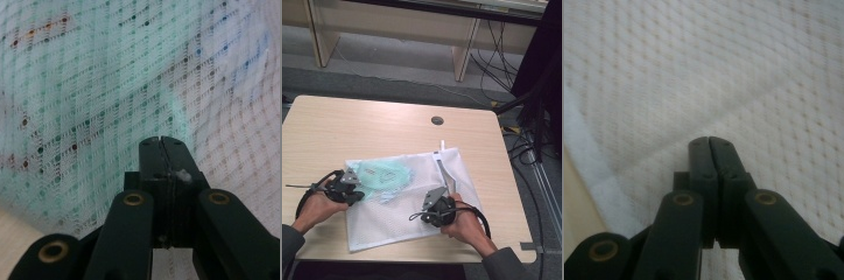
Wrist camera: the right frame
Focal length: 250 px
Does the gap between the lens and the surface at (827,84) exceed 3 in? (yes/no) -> Yes.
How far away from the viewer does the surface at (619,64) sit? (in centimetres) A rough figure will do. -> Approx. 13 cm.
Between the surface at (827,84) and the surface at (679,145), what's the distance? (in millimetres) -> Approx. 87 mm.
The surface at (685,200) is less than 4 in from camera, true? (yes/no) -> Yes.
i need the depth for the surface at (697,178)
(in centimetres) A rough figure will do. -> Approx. 8 cm.
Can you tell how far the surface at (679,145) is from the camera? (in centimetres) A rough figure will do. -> Approx. 12 cm.
